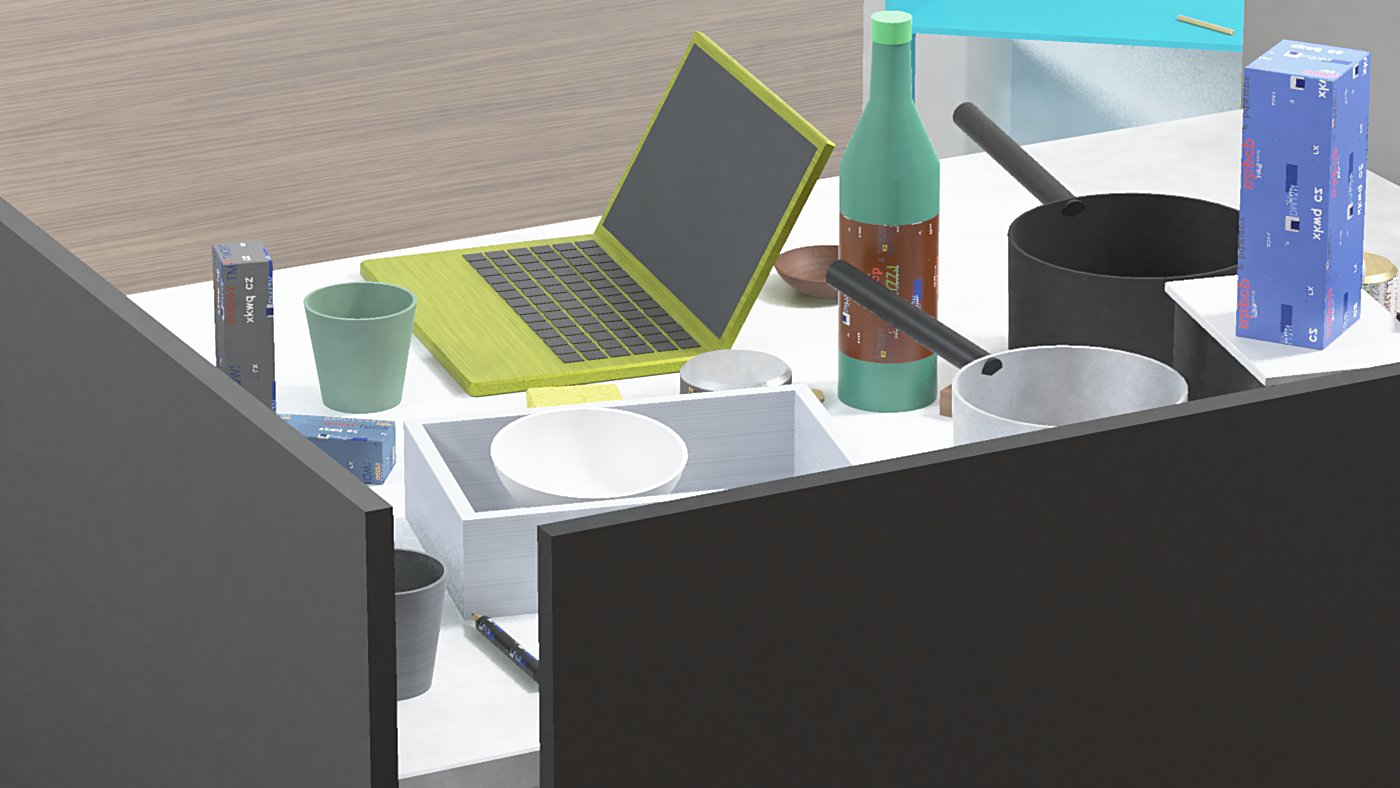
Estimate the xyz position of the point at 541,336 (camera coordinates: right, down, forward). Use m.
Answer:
(-0.123, -0.045, 4.775)

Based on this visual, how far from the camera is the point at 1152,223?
4.785m

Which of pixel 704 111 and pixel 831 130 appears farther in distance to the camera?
pixel 831 130

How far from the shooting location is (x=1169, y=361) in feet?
15.165

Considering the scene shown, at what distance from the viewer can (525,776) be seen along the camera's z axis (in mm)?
4077

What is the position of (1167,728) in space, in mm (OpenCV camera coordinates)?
(302, 216, 3984)

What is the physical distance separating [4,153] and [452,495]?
145.57 inches

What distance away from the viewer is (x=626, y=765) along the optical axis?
3.798 metres

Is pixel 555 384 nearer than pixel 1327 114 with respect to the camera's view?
No

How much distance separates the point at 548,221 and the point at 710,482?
317.2 centimetres

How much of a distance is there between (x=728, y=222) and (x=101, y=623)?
66.2 cm

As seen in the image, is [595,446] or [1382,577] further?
[595,446]

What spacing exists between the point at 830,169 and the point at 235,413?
376.5cm

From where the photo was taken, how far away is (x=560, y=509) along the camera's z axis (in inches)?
168.09

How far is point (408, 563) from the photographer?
4.180 meters

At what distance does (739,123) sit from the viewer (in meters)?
4.849

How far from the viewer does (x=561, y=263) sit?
4.934 meters

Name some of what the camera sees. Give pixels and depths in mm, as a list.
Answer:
- bowl (587, 457): 4422 mm
- cup (360, 343): 4623 mm
